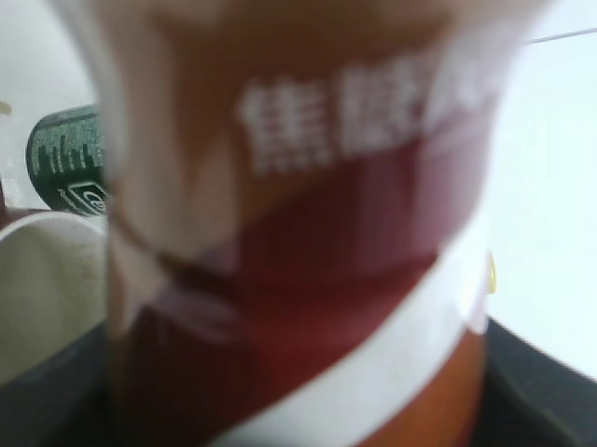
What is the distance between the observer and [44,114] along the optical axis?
0.244 m

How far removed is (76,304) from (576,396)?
0.183 metres

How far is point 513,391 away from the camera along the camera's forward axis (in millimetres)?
67

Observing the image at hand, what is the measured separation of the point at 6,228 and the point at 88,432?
0.095m

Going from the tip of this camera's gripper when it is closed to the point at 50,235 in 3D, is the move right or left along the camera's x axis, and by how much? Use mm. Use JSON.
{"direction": "left", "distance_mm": 91}

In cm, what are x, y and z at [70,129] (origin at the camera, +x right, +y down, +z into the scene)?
(-9.8, -3.2, 19.6)

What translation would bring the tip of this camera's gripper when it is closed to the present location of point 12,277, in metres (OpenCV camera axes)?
(-0.118, 0.004, 0.070)

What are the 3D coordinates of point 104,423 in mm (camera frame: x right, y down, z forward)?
(-27, 30, 64)

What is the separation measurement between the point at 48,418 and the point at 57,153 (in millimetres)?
162

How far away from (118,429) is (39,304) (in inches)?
5.92

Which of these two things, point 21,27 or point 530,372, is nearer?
point 530,372

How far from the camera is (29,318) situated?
19.4cm

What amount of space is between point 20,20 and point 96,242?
0.466 ft

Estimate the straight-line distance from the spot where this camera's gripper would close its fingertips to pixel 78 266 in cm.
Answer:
11.0

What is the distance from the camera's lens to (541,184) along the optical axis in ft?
1.322

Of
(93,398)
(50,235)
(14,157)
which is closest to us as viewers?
(93,398)

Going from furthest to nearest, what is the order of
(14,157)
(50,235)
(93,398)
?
(14,157), (50,235), (93,398)

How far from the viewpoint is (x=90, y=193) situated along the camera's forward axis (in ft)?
0.658

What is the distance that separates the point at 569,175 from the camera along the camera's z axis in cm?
39.8

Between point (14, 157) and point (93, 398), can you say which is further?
point (14, 157)

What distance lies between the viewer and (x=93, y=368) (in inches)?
2.95

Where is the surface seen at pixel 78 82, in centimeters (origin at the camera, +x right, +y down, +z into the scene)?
(-13.0, -7.3, 27.0)

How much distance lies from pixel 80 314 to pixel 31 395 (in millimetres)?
135

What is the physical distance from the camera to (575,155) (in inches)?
15.71

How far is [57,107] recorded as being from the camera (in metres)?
0.253

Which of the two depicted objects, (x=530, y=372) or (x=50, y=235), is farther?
(x=50, y=235)

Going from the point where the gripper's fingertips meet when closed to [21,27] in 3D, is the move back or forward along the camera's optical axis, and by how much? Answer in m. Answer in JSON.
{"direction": "forward", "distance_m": 0.117}
